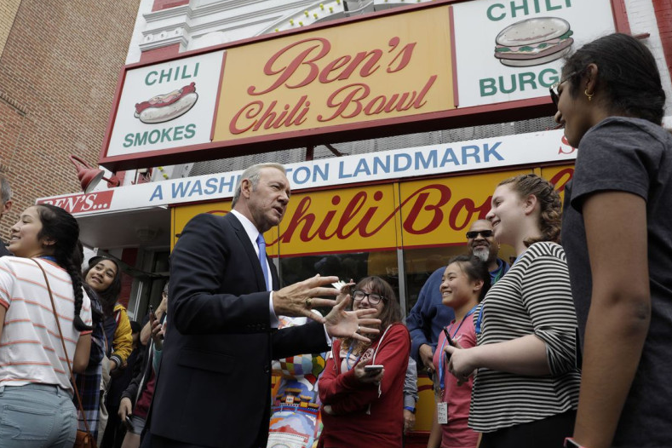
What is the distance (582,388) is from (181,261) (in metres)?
1.51

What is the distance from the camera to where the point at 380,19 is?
7195 millimetres

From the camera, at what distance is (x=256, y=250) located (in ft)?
7.65

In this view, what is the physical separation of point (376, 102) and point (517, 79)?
69.9 inches

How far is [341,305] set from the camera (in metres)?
2.04

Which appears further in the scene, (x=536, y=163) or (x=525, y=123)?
(x=525, y=123)

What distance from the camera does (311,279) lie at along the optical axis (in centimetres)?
194

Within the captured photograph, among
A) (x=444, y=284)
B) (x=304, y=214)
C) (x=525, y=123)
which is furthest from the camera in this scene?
(x=525, y=123)

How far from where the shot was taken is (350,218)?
5.86 m

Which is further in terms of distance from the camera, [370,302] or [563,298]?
[370,302]

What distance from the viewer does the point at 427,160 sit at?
5617 mm

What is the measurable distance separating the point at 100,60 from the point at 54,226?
16124 millimetres

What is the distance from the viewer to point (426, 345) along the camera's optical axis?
3.87m

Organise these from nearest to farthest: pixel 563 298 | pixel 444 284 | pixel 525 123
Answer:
pixel 563 298 → pixel 444 284 → pixel 525 123

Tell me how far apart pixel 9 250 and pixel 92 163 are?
46.8ft

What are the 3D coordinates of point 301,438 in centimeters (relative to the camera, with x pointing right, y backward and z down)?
(-23, -332, 143)

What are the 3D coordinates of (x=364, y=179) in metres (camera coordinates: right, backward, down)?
(0.34, -5.81, -0.52)

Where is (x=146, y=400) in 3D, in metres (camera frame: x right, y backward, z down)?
(-1.57, -4.12, 1.46)

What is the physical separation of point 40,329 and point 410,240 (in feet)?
12.8

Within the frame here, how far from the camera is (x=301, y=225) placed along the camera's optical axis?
6104 millimetres

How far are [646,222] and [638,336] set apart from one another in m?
0.26

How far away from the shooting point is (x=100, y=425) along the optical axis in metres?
3.61

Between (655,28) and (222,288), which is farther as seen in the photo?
(655,28)
